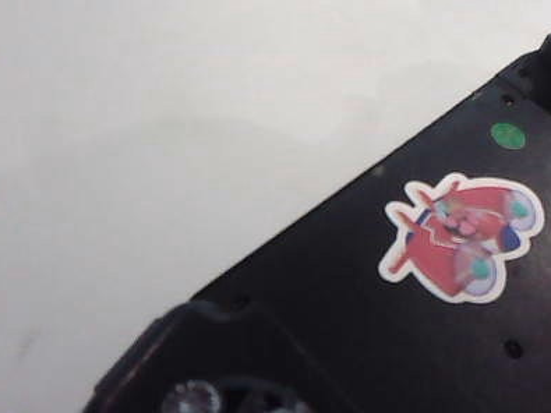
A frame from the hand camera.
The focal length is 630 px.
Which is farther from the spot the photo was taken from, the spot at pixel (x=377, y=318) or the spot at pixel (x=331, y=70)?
the spot at pixel (x=331, y=70)
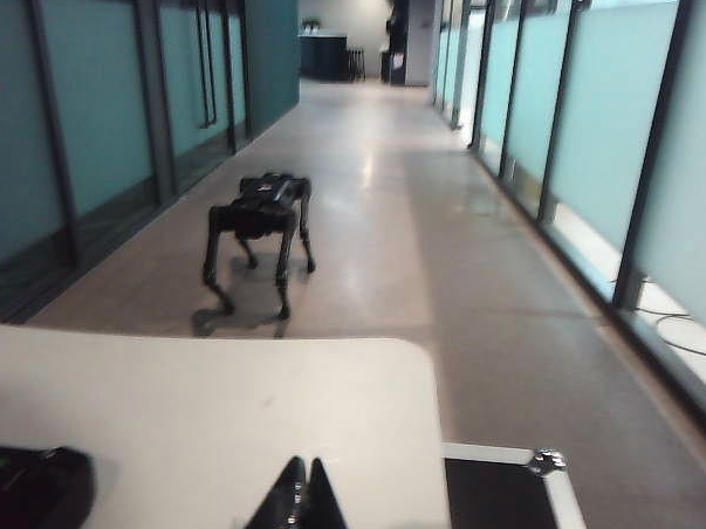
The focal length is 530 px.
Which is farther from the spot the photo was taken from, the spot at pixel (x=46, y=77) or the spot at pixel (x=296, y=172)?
the spot at pixel (x=296, y=172)
